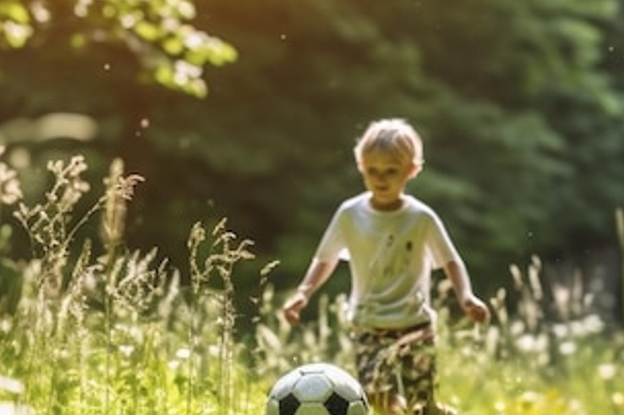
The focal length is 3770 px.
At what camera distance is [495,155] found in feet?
103

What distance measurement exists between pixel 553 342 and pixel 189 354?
54.1 ft

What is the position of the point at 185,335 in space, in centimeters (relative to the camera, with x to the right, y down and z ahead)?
(-64, 65, 1903)

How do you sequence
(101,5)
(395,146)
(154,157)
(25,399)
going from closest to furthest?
1. (25,399)
2. (395,146)
3. (101,5)
4. (154,157)

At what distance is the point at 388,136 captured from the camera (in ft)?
53.0

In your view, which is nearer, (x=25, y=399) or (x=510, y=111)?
(x=25, y=399)

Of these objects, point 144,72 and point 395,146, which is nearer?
point 395,146

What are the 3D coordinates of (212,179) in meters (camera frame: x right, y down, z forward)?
(-0.80, -0.22, 30.50)

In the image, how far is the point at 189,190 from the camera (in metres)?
30.1

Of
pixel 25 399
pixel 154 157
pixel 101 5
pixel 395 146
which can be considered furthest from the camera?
pixel 154 157

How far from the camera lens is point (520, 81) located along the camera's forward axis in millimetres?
32659

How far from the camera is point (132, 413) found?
14.1m

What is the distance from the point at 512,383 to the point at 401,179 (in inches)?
44.6

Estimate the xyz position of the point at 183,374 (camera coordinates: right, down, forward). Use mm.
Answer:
(-548, 715, 16127)

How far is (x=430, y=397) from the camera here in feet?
52.3

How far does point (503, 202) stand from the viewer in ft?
103

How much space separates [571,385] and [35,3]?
13.1ft

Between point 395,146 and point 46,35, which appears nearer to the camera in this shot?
point 395,146

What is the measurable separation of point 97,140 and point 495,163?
3.43m

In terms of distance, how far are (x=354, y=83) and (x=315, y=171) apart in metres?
0.79

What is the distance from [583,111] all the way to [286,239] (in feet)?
18.4

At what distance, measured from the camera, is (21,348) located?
48.6ft

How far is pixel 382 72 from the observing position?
99.8 ft
